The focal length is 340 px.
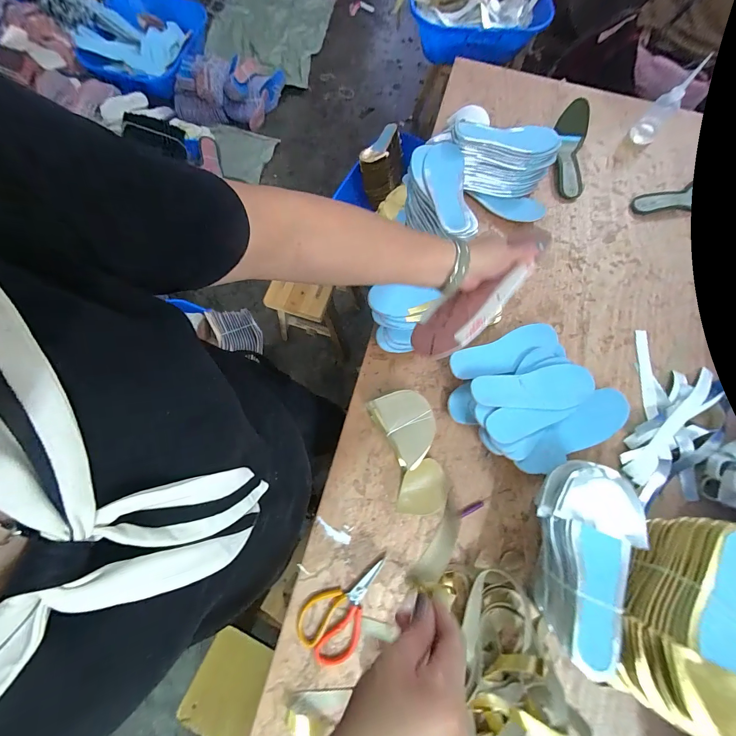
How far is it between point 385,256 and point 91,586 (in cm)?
35.7

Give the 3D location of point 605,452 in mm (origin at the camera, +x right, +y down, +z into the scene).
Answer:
(497, 177, 702)

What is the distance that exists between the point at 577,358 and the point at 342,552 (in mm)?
635

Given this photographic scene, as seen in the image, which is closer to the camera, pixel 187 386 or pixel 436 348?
pixel 187 386

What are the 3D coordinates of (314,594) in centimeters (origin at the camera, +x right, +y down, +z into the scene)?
(-9.6, 40.8, 60.2)

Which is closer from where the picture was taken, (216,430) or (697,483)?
(216,430)

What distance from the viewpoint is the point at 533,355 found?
69.6 centimetres

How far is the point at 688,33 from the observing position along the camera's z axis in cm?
104.1

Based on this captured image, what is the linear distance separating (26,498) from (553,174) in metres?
1.08

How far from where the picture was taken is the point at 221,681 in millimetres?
875

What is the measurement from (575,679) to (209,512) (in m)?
0.74

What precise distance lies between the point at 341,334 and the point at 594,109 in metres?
1.09

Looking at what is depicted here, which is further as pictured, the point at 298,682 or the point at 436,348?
the point at 298,682

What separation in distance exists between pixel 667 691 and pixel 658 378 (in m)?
0.54

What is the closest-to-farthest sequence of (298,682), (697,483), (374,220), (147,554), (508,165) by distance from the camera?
(147,554) < (374,220) < (298,682) < (697,483) < (508,165)

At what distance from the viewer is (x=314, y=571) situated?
2.000ft

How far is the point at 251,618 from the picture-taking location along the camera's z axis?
1.00 meters

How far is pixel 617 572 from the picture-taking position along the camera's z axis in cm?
48.2

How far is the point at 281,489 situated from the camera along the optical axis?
34.2cm

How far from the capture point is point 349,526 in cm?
63.2

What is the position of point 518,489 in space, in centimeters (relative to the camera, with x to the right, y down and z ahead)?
(29.9, 24.1, 66.7)

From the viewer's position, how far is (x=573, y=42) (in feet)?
4.78

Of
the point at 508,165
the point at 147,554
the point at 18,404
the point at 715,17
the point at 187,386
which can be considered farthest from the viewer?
the point at 715,17
